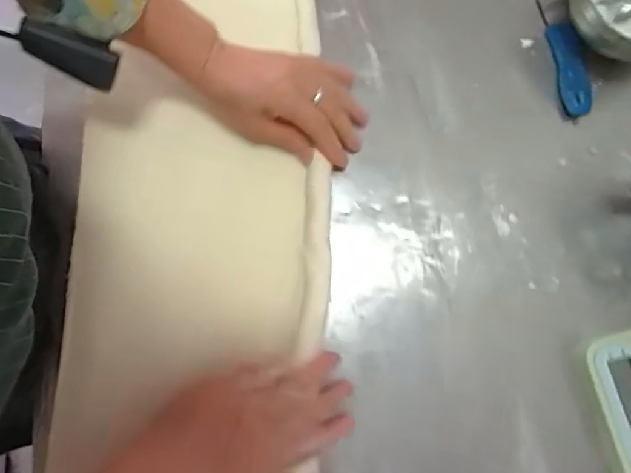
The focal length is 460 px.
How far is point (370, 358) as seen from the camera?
418 mm

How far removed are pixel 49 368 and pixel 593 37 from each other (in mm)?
567

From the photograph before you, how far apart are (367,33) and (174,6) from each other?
0.20 meters

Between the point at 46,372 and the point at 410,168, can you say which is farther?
the point at 410,168

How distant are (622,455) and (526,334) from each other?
0.11 metres

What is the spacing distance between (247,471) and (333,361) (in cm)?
10.4

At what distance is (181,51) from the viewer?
1.155 feet

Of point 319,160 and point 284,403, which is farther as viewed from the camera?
point 319,160

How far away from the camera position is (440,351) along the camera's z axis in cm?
42.7

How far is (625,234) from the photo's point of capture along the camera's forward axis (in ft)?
1.49

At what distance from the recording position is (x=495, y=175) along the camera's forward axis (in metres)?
0.45

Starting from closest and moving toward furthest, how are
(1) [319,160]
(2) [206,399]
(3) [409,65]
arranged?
1. (2) [206,399]
2. (1) [319,160]
3. (3) [409,65]

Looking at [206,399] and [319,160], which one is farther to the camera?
[319,160]

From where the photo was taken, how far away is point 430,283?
16.93 inches

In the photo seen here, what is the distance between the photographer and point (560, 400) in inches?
16.30

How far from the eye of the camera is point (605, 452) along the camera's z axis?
0.41 meters

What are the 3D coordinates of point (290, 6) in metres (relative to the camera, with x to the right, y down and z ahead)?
(-0.026, -0.236, 0.461)

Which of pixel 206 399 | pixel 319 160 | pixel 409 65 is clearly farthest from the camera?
pixel 409 65

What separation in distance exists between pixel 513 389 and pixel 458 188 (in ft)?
0.59

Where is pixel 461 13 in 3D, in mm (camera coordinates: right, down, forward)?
(146, -226, 468)

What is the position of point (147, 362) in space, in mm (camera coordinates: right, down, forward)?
(-142, 105, 384)

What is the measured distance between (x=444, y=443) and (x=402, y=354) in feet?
0.26

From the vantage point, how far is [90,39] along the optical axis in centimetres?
32.1
